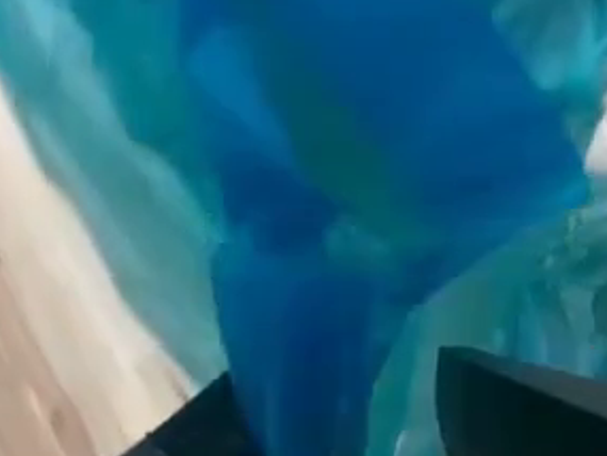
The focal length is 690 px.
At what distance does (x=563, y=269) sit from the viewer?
248 mm

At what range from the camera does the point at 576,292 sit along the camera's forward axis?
0.237 m

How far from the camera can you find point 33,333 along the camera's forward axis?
0.334 metres

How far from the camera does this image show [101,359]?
333 millimetres

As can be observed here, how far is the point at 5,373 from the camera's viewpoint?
0.333 metres

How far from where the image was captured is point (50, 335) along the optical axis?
0.334 m
